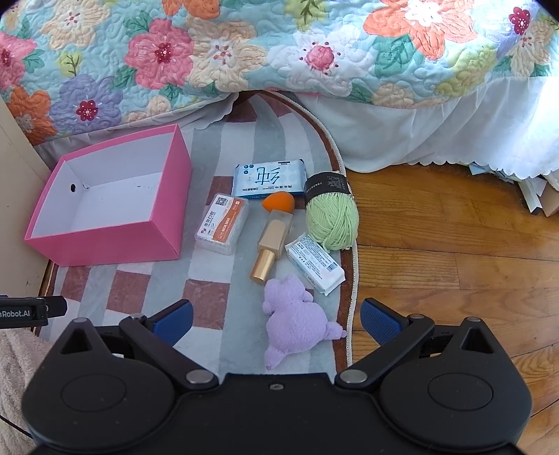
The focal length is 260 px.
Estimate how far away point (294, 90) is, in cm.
35.4
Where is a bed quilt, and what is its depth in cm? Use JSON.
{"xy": [279, 46], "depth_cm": 29.9}
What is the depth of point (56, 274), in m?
0.375
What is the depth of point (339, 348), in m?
0.322
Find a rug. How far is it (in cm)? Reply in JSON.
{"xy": [217, 336], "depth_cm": 33.3}
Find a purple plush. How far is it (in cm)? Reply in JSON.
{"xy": [297, 321], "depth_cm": 30.3}
